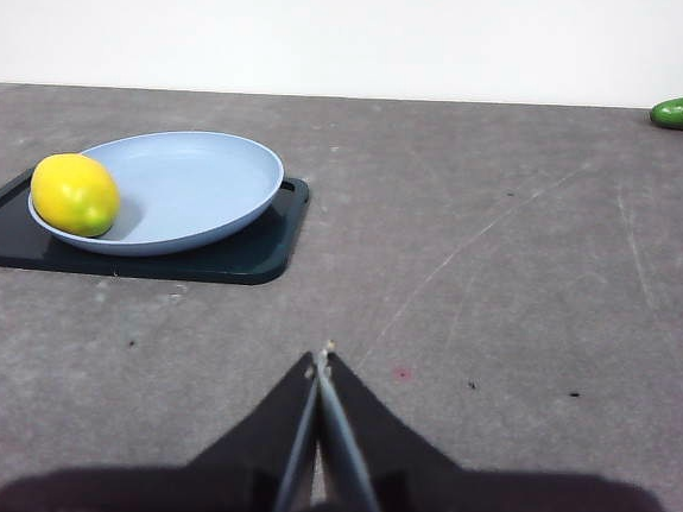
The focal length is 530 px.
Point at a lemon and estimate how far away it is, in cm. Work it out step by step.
Position in the image: (76, 195)
Edge pixels: (62, 230), (87, 157)
Apparent span = √((87 − 62)² + (230 − 157)²) = 77 px
Physical span ≈ 6.0 cm
Distance = focal length × physical span / apparent span = 530 × 6.0 / 77 = 41.3 cm
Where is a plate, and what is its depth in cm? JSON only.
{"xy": [193, 187], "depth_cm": 47.4}
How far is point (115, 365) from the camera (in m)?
0.304
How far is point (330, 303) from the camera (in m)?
0.353
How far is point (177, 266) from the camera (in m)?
0.376
